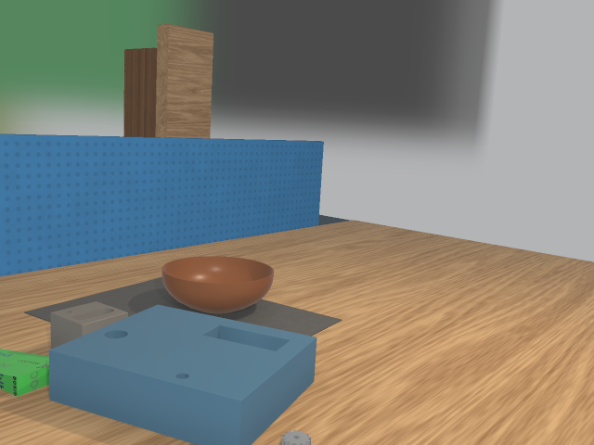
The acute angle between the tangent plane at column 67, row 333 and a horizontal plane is 90°.
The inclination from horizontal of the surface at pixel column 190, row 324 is 0°.
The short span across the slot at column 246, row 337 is 3.7 cm.
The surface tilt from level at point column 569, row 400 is 0°.
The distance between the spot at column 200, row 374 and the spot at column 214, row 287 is 27.9 cm.
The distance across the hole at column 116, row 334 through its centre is 2.4 cm.
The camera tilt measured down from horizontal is 9°.
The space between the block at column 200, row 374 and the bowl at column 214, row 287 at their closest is 8.9 cm.
